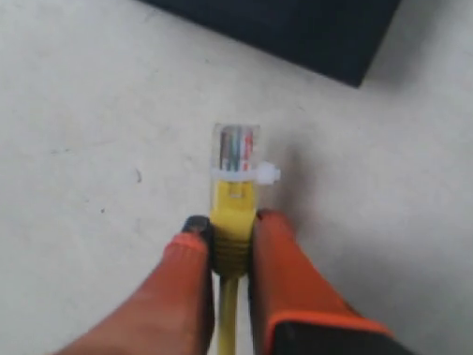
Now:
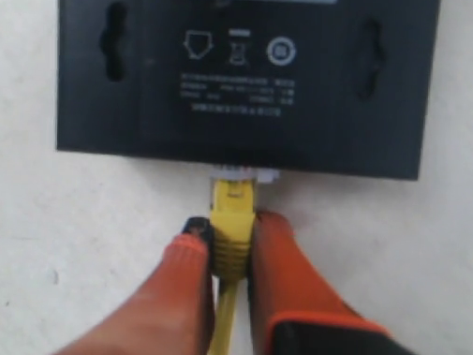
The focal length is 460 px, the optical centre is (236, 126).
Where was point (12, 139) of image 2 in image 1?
[69, 45]
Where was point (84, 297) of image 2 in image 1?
[169, 190]
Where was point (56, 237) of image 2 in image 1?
[130, 134]
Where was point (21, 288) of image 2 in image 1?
[111, 192]
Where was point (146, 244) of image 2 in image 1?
[214, 122]
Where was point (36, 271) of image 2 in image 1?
[121, 172]
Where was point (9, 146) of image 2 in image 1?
[69, 54]
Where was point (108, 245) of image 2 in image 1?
[178, 132]
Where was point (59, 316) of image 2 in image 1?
[151, 214]
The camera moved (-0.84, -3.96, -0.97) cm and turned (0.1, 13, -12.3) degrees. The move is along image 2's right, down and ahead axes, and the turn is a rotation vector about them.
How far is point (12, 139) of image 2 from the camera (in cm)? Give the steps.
In image 1: (69, 45)
Lens distortion: small
With the camera's turn undone = (69, 45) rotated by (-0.1, -13, 12.3) degrees = (-36, -13)
Disparity in y = -13 − 139 = -152 px
Pixels from centre = -13 − 126 = -139 px
Depth = (focal length × move down − pixels from centre × move ahead) / disparity = (460 × (-3.96) − (-139) × (-0.97)) / (-152) = (-1821.6 − 134.83) / (-152) = -1956.43 / (-152) = 12.9 cm
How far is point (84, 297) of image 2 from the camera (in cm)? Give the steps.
In image 1: (169, 190)
Lens distortion: small
With the camera's turn undone = (169, 190) rotated by (-0.1, -13, 12.3) degrees = (44, 167)
Disparity in y = 167 − 297 = -130 px
Pixels from centre = 167 − 126 = 41 px
Depth = (focal length × move down − pixels from centre × move ahead) / disparity = (460 × (-3.96) − 41 × (-0.97)) / (-130) = (-1821.6 − (-39.77)) / (-130) = -1781.83 / (-130) = 13.7 cm
